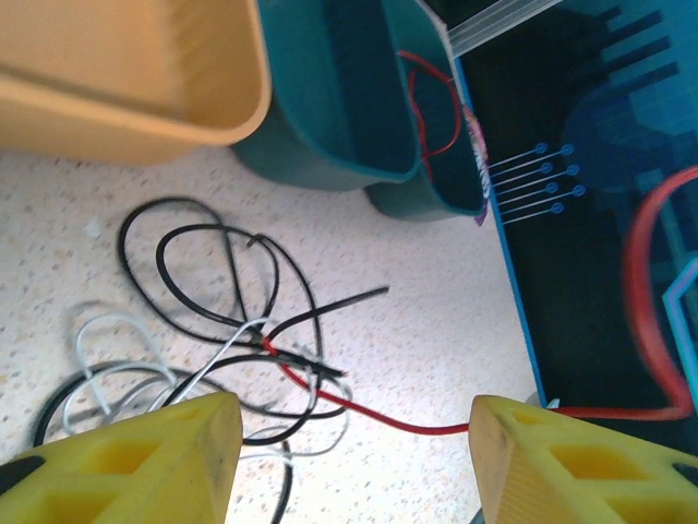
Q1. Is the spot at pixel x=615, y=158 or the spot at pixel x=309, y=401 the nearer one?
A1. the spot at pixel x=309, y=401

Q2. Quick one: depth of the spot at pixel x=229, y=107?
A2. about 8.8 inches

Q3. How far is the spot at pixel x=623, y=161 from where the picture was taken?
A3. about 26.5 inches

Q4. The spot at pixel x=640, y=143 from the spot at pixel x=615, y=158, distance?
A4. about 1.5 inches

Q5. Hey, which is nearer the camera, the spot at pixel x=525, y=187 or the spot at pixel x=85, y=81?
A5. the spot at pixel x=85, y=81

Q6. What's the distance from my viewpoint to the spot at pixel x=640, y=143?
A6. about 26.0 inches

